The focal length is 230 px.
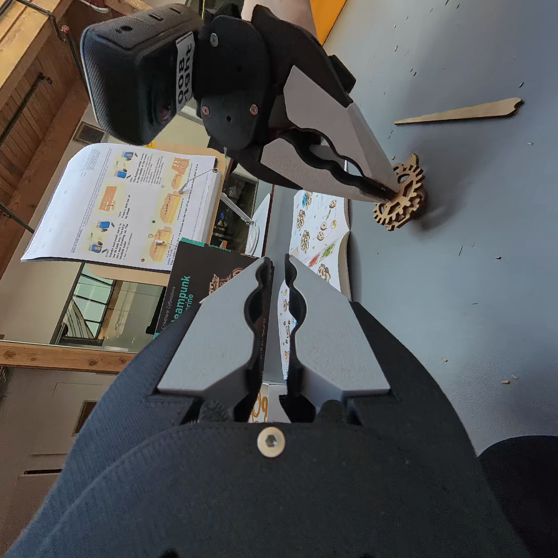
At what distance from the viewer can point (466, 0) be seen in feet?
0.58

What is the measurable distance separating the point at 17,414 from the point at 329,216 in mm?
5105

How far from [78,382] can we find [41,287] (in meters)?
1.51

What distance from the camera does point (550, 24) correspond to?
124mm

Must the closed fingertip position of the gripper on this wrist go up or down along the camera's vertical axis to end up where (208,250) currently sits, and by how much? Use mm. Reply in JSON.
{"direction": "up", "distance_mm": 35}

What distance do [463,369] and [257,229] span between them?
53.2 centimetres

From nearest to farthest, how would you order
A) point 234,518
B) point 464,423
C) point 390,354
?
point 234,518, point 390,354, point 464,423

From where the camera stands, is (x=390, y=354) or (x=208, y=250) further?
(x=208, y=250)

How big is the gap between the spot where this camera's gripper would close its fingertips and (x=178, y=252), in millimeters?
275

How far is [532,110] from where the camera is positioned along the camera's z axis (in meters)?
0.12

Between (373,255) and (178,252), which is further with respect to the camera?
(178,252)

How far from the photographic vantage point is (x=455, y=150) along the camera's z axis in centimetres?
15.7

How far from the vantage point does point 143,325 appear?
13.297ft

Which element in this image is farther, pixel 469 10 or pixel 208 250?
pixel 208 250

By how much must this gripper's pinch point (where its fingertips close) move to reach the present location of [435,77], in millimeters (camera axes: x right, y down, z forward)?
(125, -146, 34)

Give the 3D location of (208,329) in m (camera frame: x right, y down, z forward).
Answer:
(-0.025, 0.018, 0.083)

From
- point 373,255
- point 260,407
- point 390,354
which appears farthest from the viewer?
point 260,407

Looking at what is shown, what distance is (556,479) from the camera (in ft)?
0.26

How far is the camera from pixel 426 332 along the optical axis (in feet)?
0.49

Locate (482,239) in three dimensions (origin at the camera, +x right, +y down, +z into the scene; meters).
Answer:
(0.114, -0.022, 0.131)

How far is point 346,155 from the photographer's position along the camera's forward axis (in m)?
0.16

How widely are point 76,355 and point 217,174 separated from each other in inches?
102.30

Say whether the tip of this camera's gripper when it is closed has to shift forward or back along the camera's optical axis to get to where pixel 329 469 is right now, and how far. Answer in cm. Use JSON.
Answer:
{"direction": "back", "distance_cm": 10.7}

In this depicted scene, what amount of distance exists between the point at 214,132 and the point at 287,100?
65mm

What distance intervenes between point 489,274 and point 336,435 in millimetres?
129

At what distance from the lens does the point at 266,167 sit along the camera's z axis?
0.615ft

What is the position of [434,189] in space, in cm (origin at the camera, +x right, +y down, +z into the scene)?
(11.0, -6.4, 16.6)
